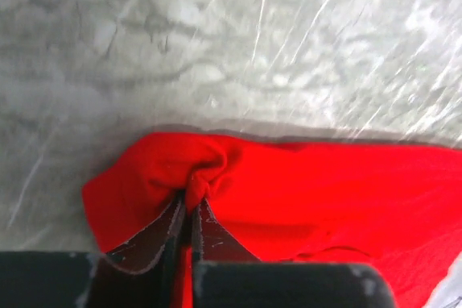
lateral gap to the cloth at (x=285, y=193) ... Right 5 centimetres.
